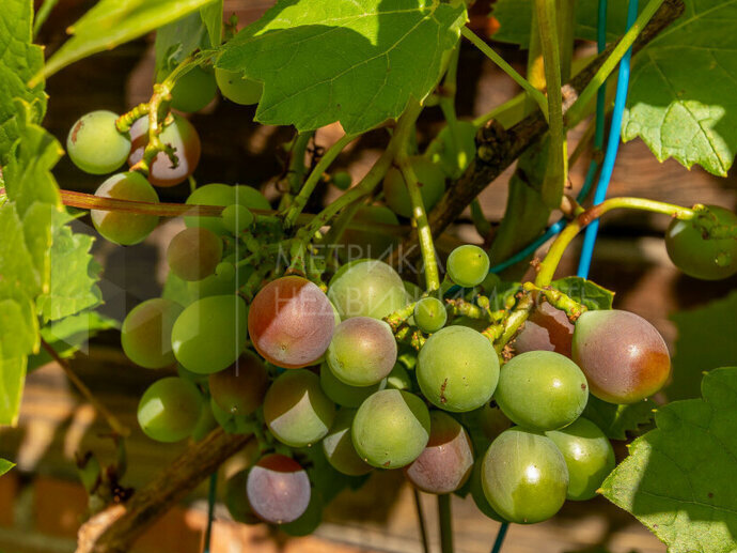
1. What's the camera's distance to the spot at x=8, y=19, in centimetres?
13.7
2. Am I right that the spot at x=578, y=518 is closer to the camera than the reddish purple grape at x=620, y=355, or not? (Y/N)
N
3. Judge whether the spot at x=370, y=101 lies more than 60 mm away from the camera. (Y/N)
Y
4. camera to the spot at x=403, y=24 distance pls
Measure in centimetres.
14.4
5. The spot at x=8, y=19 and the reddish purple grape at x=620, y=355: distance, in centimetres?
11.4
